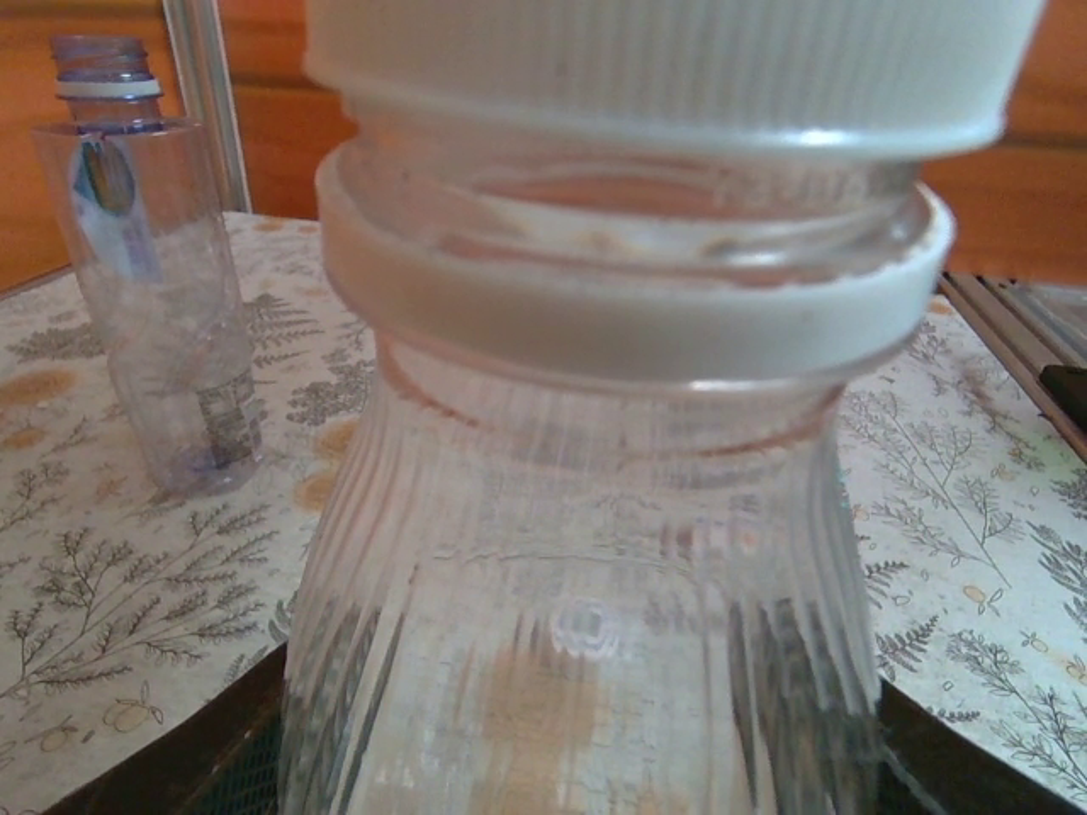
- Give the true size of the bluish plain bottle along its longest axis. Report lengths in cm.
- Around 17.9 cm long.
